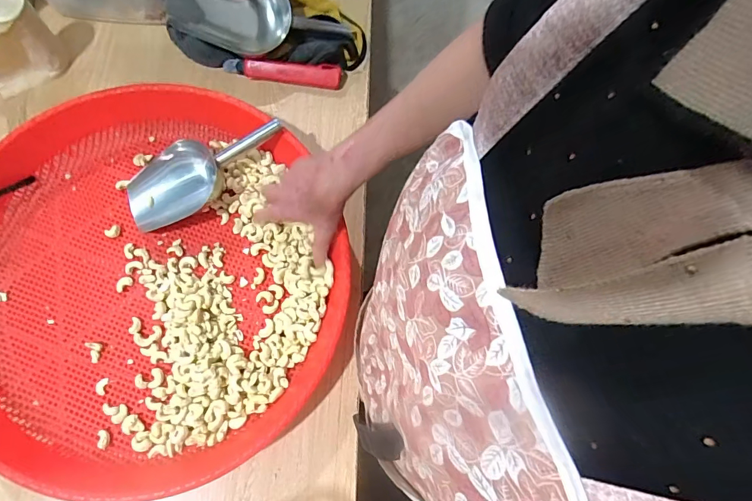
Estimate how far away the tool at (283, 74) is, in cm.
63.0
